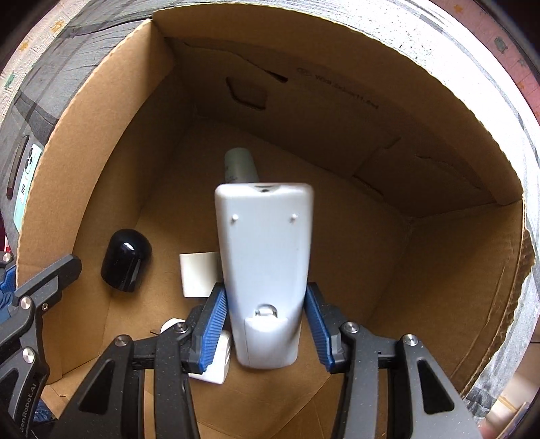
i need the depth for the point at (428,147)
A: 12 cm B: 36 cm C: 21 cm D: 7 cm
D
Please verify whether the lens is less than 16 cm from the point at (191,328).
A: No B: Yes
B
What's farther from the viewpoint: the point at (202,388) or the point at (313,286)?
A: the point at (202,388) B: the point at (313,286)
A
Work out how far the point at (285,265) is from the camera's viewpoint.
A: 5 cm B: 3 cm C: 10 cm D: 2 cm
C
